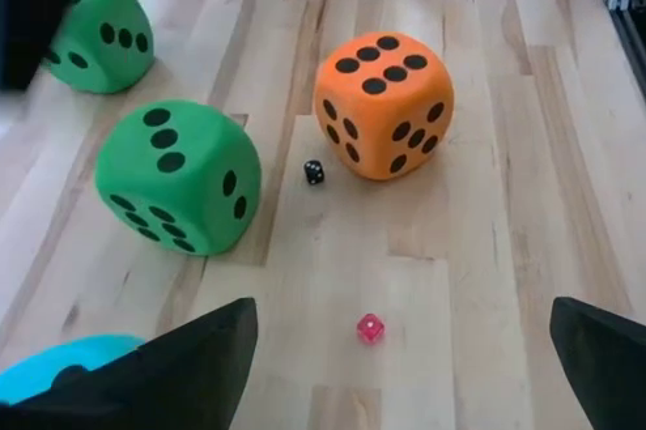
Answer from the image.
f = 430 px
**On a slide of this picture viewed from its reverse side, which way from the green die seen at (177, 171) is the orange die seen at (383, 84), right or left?
(a) left
(b) right**
(a)

**Told to pick the object farther left in the photo, which should the robot choose: the green die seen at (177, 171) or the orange die seen at (383, 84)?
(a) the green die
(b) the orange die**
(a)

**Reading the picture upward from its lower edge, which comes last, the green die seen at (177, 171) or the orange die seen at (383, 84)?
(a) the green die
(b) the orange die**
(b)

